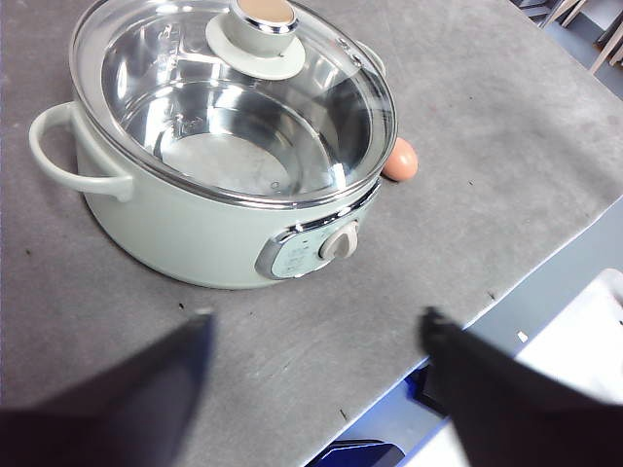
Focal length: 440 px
Q1. After rotating the frame by 180°, which direction from the lid at column 243, row 101, left or right, would you look to find the knob at column 341, row 245?
A: right
B: left
A1. B

Q2. If the camera image is displayed rotated a half-turn, which side, left or right, would the knob at column 341, row 245 be on relative to the lid at column 243, row 101?
A: right
B: left
A2. B

Q3. In a top-to-bottom list of what's in the photo, would the egg at column 401, row 165 be placed ahead of the knob at column 341, row 245?
A: no
B: yes
A3. B

